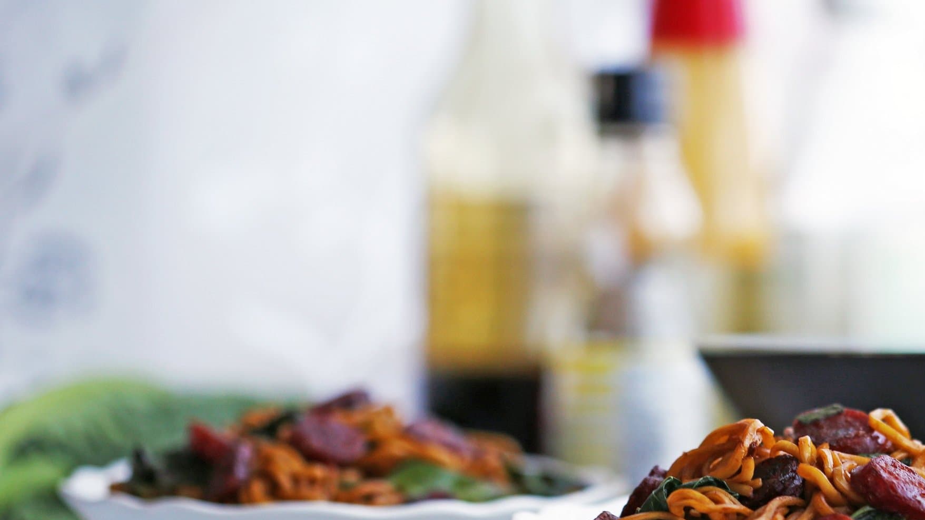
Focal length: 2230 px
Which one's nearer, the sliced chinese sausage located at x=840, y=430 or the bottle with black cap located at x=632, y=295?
sliced chinese sausage
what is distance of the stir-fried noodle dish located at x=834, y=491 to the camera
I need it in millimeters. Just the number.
586
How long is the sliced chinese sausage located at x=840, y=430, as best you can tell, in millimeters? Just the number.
29
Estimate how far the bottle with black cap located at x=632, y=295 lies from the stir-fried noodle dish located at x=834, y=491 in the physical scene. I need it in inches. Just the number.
16.6
